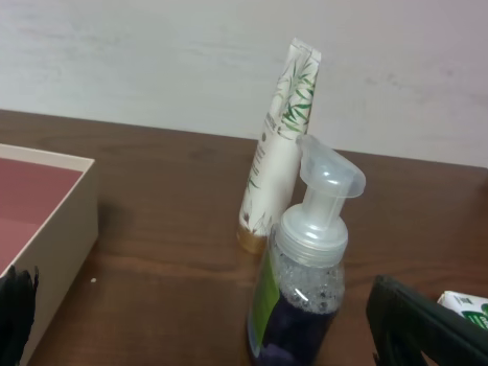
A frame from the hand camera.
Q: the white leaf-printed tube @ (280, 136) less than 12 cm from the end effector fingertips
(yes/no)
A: No.
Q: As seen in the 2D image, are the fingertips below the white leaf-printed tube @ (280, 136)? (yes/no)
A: Yes.
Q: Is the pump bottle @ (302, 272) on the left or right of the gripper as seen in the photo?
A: Right.
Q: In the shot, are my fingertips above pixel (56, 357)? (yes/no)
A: Yes.
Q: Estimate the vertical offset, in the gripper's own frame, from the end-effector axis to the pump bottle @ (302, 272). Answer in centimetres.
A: Down 5.8 cm.
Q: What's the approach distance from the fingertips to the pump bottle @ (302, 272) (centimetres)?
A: 8.0 cm.
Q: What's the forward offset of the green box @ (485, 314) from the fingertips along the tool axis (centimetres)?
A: 13.8 cm.
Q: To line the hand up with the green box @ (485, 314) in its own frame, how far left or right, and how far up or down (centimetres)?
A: Right 23.9 cm / down 15.1 cm.
